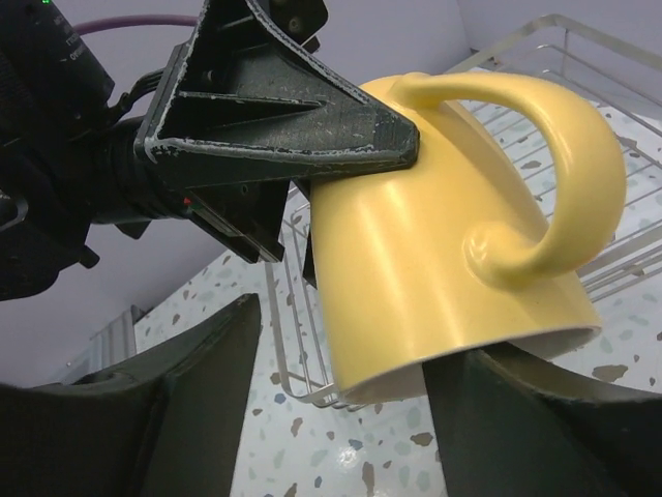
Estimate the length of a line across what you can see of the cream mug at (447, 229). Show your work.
Real size ≈ 8.3 cm
Opposite edges: (313, 249), (622, 205)
Size in pixels = √((622 - 313)² + (249 - 205)²) = 312 px
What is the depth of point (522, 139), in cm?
51.1
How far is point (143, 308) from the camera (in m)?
0.704
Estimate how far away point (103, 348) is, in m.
0.665
